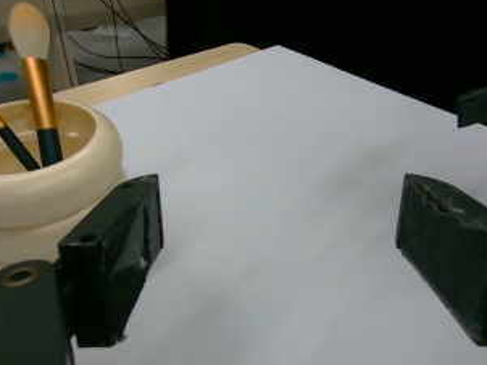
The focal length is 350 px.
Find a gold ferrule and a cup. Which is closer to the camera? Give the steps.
Gold ferrule: at (36, 70), depth ~ 21.8 cm
Cup: at (16, 207), depth ~ 18.0 cm
Depths: 18.0 < 21.8
Answer: cup
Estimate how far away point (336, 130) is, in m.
0.431
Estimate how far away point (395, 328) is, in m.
0.238
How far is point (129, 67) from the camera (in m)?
1.867
